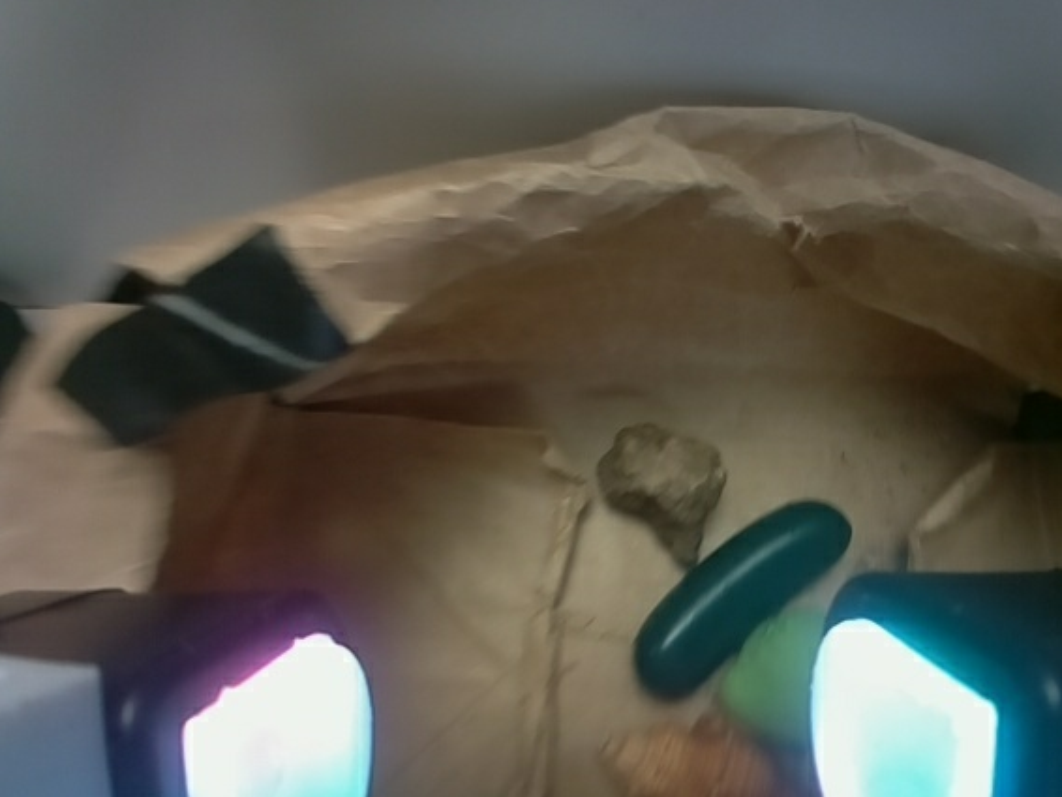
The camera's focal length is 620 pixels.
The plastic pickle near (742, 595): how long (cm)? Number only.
7
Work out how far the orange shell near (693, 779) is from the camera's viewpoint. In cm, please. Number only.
15
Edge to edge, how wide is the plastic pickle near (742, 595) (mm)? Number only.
22
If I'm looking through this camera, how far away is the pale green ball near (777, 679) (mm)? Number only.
155
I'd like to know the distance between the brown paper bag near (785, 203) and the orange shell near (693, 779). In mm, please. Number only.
136
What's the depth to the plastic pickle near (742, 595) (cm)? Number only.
17
